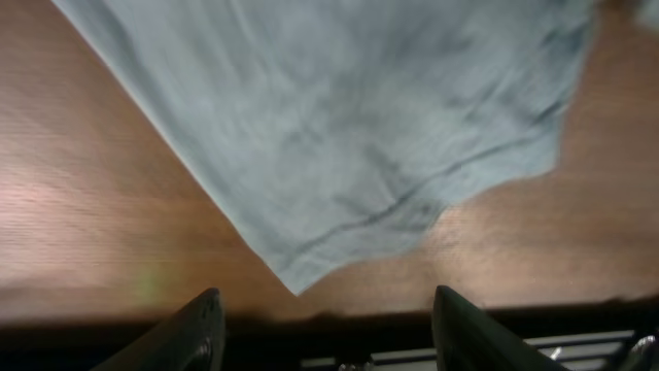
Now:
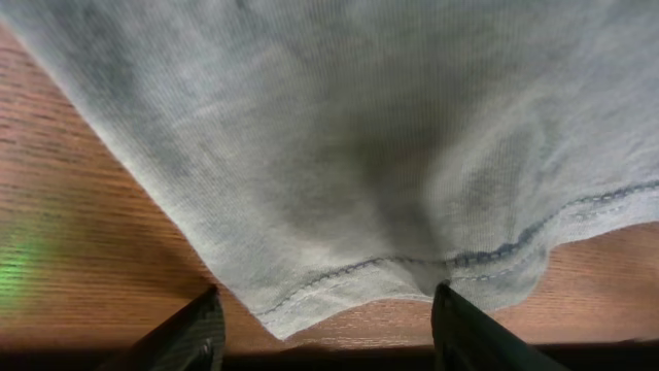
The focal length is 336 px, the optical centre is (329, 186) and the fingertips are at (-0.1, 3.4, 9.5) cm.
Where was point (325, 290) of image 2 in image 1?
[313, 255]
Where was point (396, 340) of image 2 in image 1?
[389, 304]
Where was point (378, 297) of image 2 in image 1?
[345, 258]
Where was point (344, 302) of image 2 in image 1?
[327, 263]
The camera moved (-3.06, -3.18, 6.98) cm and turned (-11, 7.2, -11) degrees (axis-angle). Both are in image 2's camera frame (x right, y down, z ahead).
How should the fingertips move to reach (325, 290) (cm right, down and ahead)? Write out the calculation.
Same point in image 1: (313, 255)
Lens distortion: small
With the camera's turn undone = (313, 255) rotated by (11, -7.2, 11) degrees = (264, 182)
Shift in y = 182 - 290 = -108 px
Pixels from centre = 182 - 186 = -4 px
Depth = (focal length * move down - pixels from centre * move ahead) / shift = (336 * (-3.18) - (-4) * 6.98) / (-108) = (-1068.48 - (-27.92)) / (-108) = -1040.56 / (-108) = 9.6 cm
Right of the camera = (x - centre x) * depth / focal length = (325 - 329) * 9.6 / 336 = -0.1 cm
Down from the camera = (y - centre y) * depth / focal length = (290 - 186) * 9.6 / 336 = 3.0 cm
From the fingertips = (right, down, depth) - fingertips = (-0.1, 3.0, 9.6) - (-0.1, 3.4, 9.5) = (0.0, -0.4, 0.1) cm
Would closing now pinch that exact spot? yes
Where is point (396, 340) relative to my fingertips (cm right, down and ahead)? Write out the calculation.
Same point in image 1: (389, 304)
Lens distortion: small
With the camera's turn undone = (389, 304) rotated by (11, -7.2, 11) degrees = (328, 239)
Shift in y = 239 - 340 = -101 px
Pixels from centre = 239 - 186 = 53 px
Depth = (focal length * move down - pixels from centre * move ahead) / shift = (336 * (-3.18) - 53 * 6.98) / (-101) = (-1068.48 - 369.94) / (-101) = -1438.42 / (-101) = 14.2 cm
Right of the camera = (x - centre x) * depth / focal length = (396 - 329) * 14.2 / 336 = 2.8 cm
Down from the camera = (y - centre y) * depth / focal length = (340 - 186) * 14.2 / 336 = 6.5 cm
From the fingertips = (right, down, depth) - fingertips = (2.8, 6.5, 14.2) - (-0.1, 3.4, 9.5) = (2.9, 3.1, 4.7) cm
Would closing now pinch that exact spot? no
